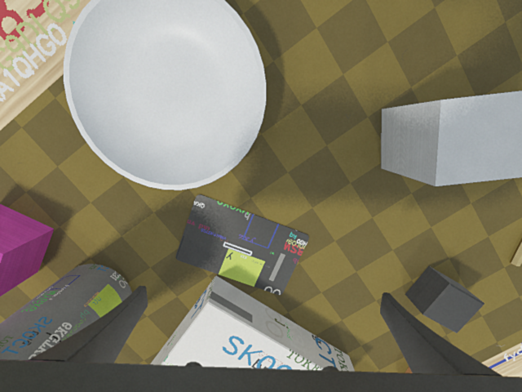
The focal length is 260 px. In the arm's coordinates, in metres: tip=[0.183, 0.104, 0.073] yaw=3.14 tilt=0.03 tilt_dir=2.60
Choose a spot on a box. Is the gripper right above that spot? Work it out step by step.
Box: pixel (245, 336)
Going straight down, the gripper lands at: (261, 236)
Error right in the picture ≈ -0.010 m
Error up in the picture ≈ -0.058 m
Picture right, in the arm's axes = (cos(yaw), sin(yaw)) = (cos(3.14), sin(3.14)) = (-1.000, 0.002)
Picture up, in the arm's axes = (-sin(yaw), cos(yaw)) = (-0.002, -1.000)
Move = error right × picture right + error up × picture up = -0.010 × (-1.000, 0.002) + (-0.058) × (-0.002, -1.000) = (0.010, 0.058) m
New position = tip + move = (0.183, 0.104) + (0.010, 0.058) = (0.193, 0.162) m
Distance to move = √(0.010² + 0.058²) = 0.059 m
Lined up (within 0.02 m)? 0.059 ≥ 0.02, so no
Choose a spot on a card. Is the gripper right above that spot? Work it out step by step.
Card: pixel (241, 245)
Going straight down, the gripper lands at: (261, 236)
Error right in the picture ≈ -0.015 m
Error up in the picture ≈ -0.007 m
Picture right, in the arm's axes = (cos(yaw), sin(yaw)) = (cos(3.14), sin(3.14)) = (-1.000, 0.002)
Picture up, in the arm's axes = (-sin(yaw), cos(yaw)) = (-0.002, -1.000)
Move = error right × picture right + error up × picture up = -0.015 × (-1.000, 0.002) + (-0.007) × (-0.002, -1.000) = (0.015, 0.007) m
New position = tip + move = (0.183, 0.104) + (0.015, 0.007) = (0.198, 0.111) m
Distance to move = √(0.015² + 0.007²) = 0.017 m
Lined up (within 0.02 m)? 0.017 < 0.02, so yes
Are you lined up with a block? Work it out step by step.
Block: pixel (455, 140)
Going straight down, the gripper lands at: (261, 236)
Error right in the picture ≈ 0.086 m
Error up in the picture ≈ 0.072 m
Picture right, in the arm's axes = (cos(yaw), sin(yaw)) = (cos(3.14), sin(3.14)) = (-1.000, 0.002)
Picture up, in the arm's axes = (-sin(yaw), cos(yaw)) = (-0.002, -1.000)
Move = error right × picture right + error up × picture up = 0.086 × (-1.000, 0.002) + 0.072 × (-0.002, -1.000) = (-0.086, -0.072) m
New position = tip + move = (0.183, 0.104) + (-0.086, -0.072) = (0.097, 0.032) m
Distance to move = √((-0.086)² + (-0.072)²) = 0.112 m
Lined up (within 0.02 m)? 0.112 ≥ 0.02, so no
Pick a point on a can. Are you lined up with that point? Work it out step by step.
Can: pixel (62, 310)
Going straight down, the gripper lands at: (261, 236)
Error right in the picture ≈ -0.111 m
Error up in the picture ≈ -0.024 m
Picture right, in the arm's axes = (cos(yaw), sin(yaw)) = (cos(3.14), sin(3.14)) = (-1.000, 0.002)
Picture up, in the arm's axes = (-sin(yaw), cos(yaw)) = (-0.002, -1.000)
Move = error right × picture right + error up × picture up = -0.111 × (-1.000, 0.002) + (-0.024) × (-0.002, -1.000) = (0.111, 0.024) m
New position = tip + move = (0.183, 0.104) + (0.111, 0.024) = (0.294, 0.128) m
Distance to move = √(0.111² + 0.024²) = 0.114 m
Lined up (within 0.02 m)? 0.114 ≥ 0.02, so no
